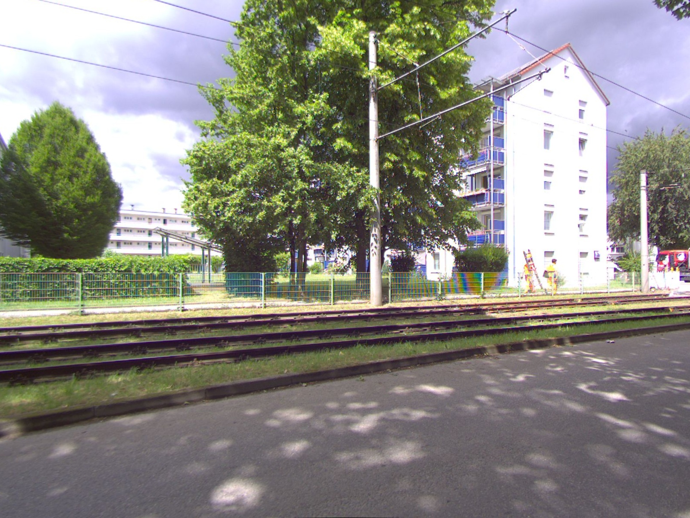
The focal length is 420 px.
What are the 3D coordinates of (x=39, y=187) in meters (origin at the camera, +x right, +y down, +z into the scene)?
(-21.51, -4.87, 30.29)

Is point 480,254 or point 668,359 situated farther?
point 480,254

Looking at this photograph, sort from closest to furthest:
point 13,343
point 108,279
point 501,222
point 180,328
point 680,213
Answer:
point 13,343, point 180,328, point 108,279, point 501,222, point 680,213

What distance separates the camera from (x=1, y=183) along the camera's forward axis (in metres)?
29.6

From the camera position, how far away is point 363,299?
15.6m

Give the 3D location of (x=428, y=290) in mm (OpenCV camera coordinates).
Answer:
(3886, 1389, 19666)

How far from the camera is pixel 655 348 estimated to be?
288 inches

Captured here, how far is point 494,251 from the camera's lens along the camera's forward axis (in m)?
24.0

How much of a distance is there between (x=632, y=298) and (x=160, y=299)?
19667 millimetres

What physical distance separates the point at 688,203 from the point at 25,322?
6666 cm

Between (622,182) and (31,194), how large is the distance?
6673cm

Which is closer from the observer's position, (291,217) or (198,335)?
(198,335)

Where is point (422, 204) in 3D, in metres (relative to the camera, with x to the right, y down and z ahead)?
(3.25, -2.18, 17.67)

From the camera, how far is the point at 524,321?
406 inches

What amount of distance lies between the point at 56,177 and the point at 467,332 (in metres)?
35.2

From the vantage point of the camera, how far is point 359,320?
11.1 meters

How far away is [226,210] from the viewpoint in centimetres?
1484

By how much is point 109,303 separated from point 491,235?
23775 millimetres

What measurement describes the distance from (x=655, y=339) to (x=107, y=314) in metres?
12.5

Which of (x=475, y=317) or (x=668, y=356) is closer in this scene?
(x=668, y=356)

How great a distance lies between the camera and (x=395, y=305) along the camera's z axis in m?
14.4

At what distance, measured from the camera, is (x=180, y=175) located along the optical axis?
56.2 ft

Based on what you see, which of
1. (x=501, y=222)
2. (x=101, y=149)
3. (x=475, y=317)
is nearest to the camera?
(x=475, y=317)
